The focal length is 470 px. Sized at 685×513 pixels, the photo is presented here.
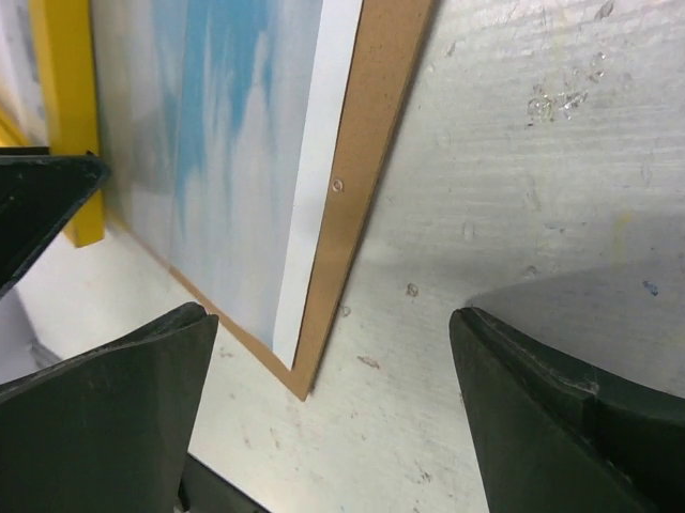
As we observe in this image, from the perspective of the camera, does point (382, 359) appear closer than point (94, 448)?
No

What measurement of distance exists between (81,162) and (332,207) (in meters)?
0.14

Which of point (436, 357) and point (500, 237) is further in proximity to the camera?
point (436, 357)

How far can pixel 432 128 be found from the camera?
0.13 m

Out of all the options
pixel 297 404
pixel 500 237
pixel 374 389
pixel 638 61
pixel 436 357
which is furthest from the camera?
pixel 297 404

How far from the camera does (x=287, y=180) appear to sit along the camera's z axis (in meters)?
0.18

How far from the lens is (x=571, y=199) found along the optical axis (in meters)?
0.12

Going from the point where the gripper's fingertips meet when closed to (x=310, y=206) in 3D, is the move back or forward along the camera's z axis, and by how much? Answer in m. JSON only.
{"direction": "forward", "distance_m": 0.026}

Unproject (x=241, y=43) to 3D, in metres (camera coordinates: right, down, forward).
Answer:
(-0.037, -0.077, 0.167)

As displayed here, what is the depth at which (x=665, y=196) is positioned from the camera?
103mm

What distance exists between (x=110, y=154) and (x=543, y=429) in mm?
269

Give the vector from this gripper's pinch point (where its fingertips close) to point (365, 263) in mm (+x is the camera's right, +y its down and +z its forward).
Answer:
(12, -15, 22)

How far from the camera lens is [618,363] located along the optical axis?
0.12 metres

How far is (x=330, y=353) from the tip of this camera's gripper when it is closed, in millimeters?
61

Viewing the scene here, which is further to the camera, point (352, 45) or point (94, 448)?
point (352, 45)

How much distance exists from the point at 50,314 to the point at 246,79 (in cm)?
48.7

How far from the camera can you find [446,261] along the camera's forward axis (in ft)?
0.49

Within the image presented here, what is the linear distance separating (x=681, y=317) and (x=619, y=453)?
6.5 cm

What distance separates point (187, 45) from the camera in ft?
0.61

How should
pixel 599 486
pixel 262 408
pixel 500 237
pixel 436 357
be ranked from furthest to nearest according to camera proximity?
1. pixel 262 408
2. pixel 436 357
3. pixel 500 237
4. pixel 599 486

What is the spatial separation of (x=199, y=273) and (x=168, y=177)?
0.172ft

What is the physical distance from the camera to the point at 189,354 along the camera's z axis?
0.419 ft

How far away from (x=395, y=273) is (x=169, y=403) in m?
0.09

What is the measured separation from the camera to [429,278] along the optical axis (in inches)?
6.10

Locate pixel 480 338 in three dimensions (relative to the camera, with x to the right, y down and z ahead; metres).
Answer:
(0.036, 0.022, 0.122)

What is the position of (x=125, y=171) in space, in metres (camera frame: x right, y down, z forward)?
(-0.124, -0.049, 0.263)

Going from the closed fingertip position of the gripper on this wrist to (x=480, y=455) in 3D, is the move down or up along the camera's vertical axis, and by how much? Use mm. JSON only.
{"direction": "down", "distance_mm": 36}
